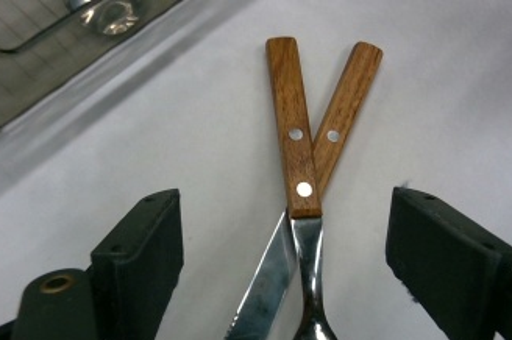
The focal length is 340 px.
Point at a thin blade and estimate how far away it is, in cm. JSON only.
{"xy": [248, 331], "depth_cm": 13.6}
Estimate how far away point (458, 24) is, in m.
0.20
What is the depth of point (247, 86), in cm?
17.3
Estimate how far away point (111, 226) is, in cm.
14.4
